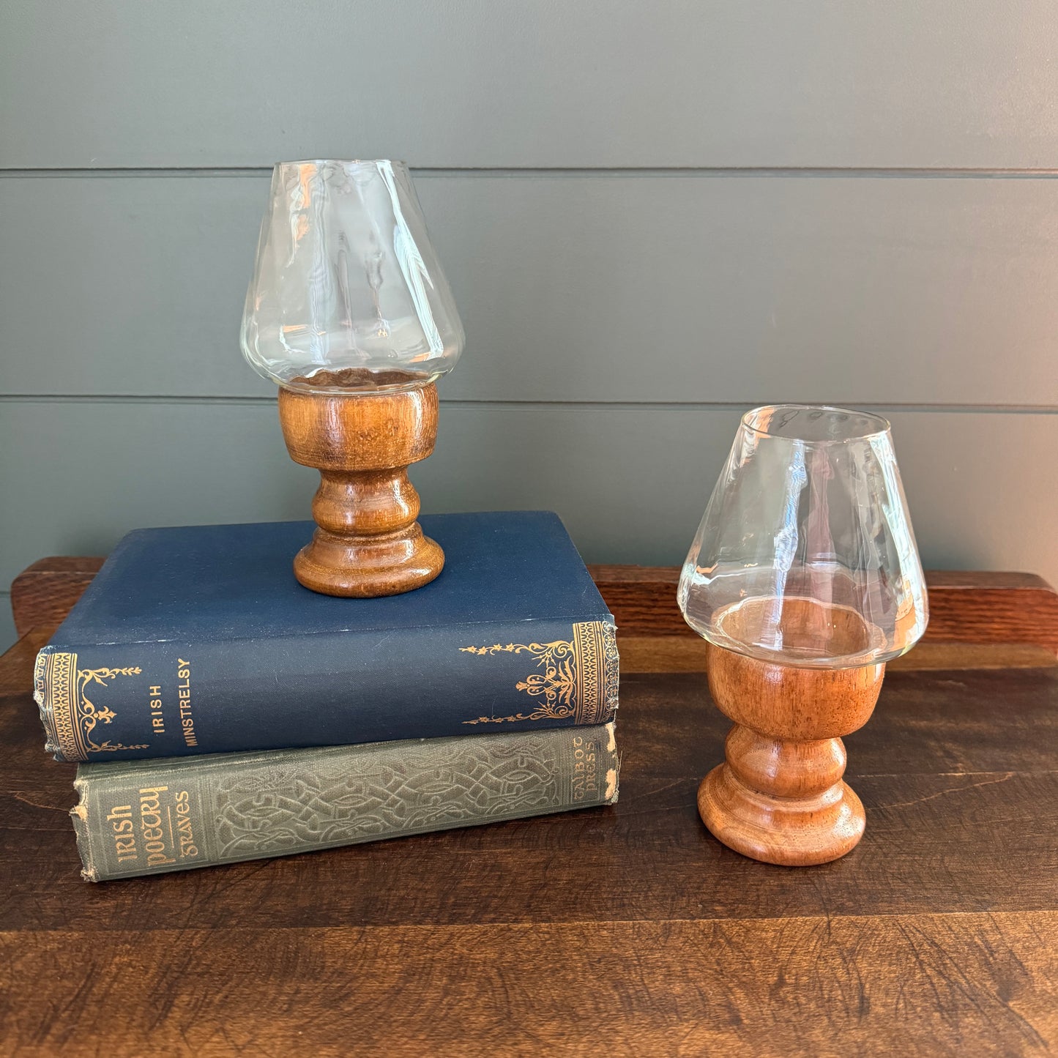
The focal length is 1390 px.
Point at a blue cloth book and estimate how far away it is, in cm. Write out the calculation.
Position in the image: (318, 651)
Edges: (39, 663), (611, 625)
Size in pixels = √((611 − 39)² + (663 − 625)²) = 573 px
Actual size ≈ 19.9 cm
Distance from the camera = focal length × actual size / size in pixels = 1390 × 19.9 / 573 = 48.3 cm
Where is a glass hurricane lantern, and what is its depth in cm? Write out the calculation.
Position in the image: (799, 620)
Edges: (777, 861), (818, 408)
Size in pixels = √((818 − 777)² + (861 − 408)²) = 455 px
Actual size ≈ 15.5 cm
Distance from the camera = focal length × actual size / size in pixels = 1390 × 15.5 / 455 = 47.4 cm
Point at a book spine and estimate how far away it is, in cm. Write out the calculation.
Position in the image: (322, 690)
Edges: (38, 703), (613, 668)
Size in pixels = √((613 − 38)² + (703 − 668)²) = 576 px
Actual size ≈ 19.8 cm
Distance from the camera = focal length × actual size / size in pixels = 1390 × 19.8 / 576 = 47.8 cm
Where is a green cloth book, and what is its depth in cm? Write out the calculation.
Position in the image: (328, 794)
Edges: (74, 824), (616, 761)
Size in pixels = √((616 − 74)² + (824 − 761)²) = 546 px
Actual size ≈ 19.0 cm
Distance from the camera = focal length × actual size / size in pixels = 1390 × 19.0 / 546 = 48.4 cm
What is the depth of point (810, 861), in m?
0.479
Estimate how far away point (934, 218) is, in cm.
61.0
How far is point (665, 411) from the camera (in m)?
0.641
